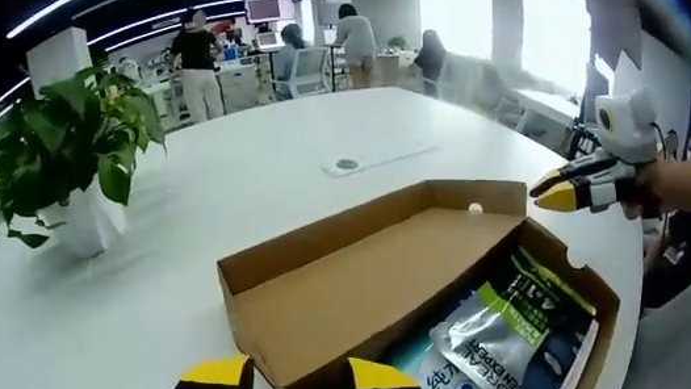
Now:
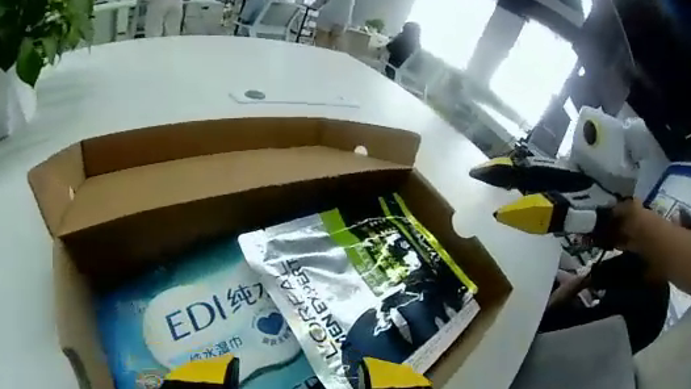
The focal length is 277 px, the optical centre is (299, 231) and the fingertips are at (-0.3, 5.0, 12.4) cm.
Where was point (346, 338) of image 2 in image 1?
[521, 387]
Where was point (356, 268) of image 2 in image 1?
[514, 329]
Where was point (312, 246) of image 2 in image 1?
[480, 322]
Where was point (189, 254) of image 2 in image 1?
[386, 357]
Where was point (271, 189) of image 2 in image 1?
[444, 290]
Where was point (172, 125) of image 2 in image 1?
[300, 229]
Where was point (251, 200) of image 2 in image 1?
[430, 303]
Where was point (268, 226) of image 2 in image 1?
[446, 317]
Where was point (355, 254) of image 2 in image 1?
[510, 316]
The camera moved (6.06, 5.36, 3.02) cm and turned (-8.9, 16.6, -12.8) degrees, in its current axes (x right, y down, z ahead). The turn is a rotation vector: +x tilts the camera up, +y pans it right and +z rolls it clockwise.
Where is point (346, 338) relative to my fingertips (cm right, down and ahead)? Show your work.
Same point in image 1: (521, 387)
Lens distortion: too large to triangulate
Estimated depth ≈ 14.5 cm
Right of the camera ≈ 2.6 cm
Down from the camera ≈ 5.9 cm
From the fingertips = (right, down, depth) - fingertips = (2.6, 5.9, 14.5) - (-0.3, 5.0, 12.4) = (2.9, 0.9, 2.1) cm
Between the fingers? no
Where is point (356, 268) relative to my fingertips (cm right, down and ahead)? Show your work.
Same point in image 1: (514, 329)
Lens distortion: too large to triangulate
Estimated depth ≈ 18.0 cm
Right of the camera = (x - centre x) * depth / focal length = (356 - 299) * 18.0 / 277 = 3.7 cm
Down from the camera = (y - centre y) * depth / focal length = (268 - 231) * 18.0 / 277 = 2.4 cm
From the fingertips = (right, down, depth) - fingertips = (3.7, 2.4, 18.0) - (-0.3, 5.0, 12.4) = (4.0, -2.6, 5.6) cm
Between the fingers? no
